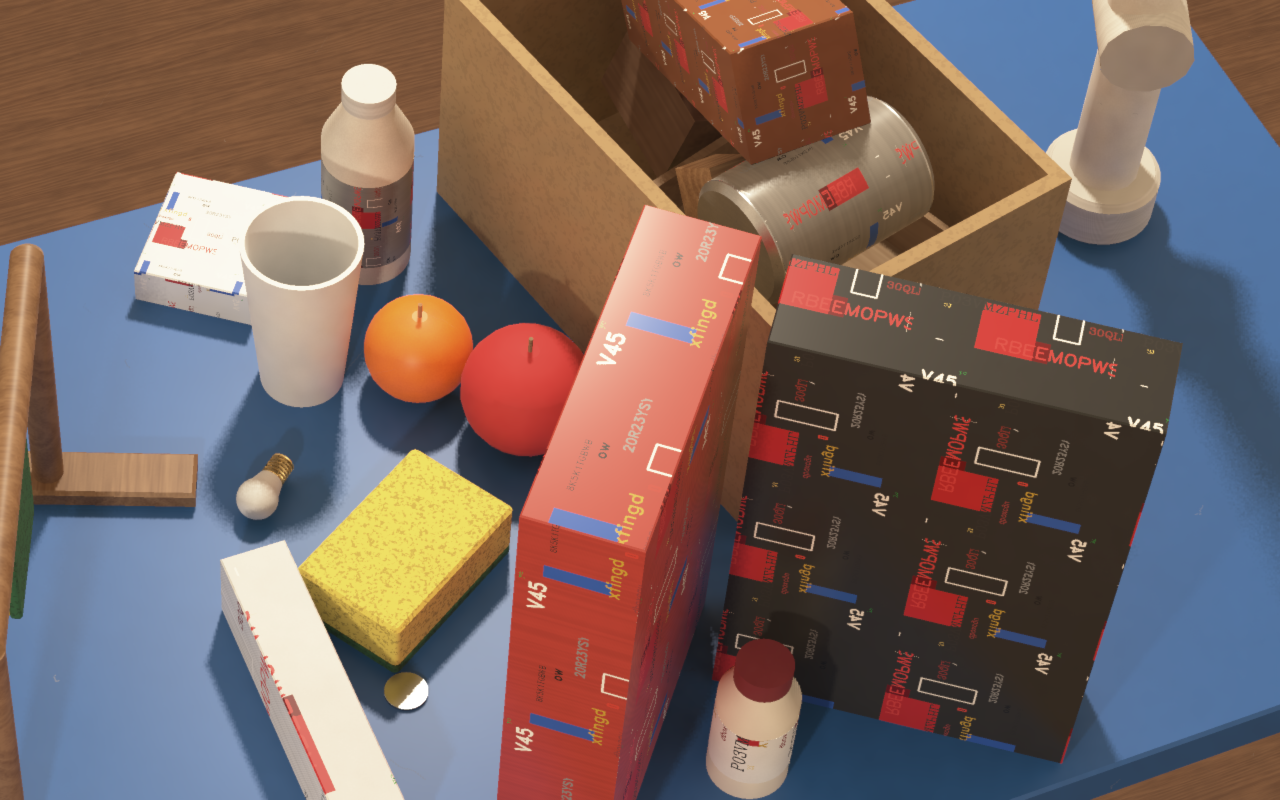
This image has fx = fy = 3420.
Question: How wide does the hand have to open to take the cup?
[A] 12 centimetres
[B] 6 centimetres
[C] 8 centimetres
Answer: B

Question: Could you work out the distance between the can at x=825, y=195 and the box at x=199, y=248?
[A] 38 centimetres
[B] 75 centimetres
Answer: A

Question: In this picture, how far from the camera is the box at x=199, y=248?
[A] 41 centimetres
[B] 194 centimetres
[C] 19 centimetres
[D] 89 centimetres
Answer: B

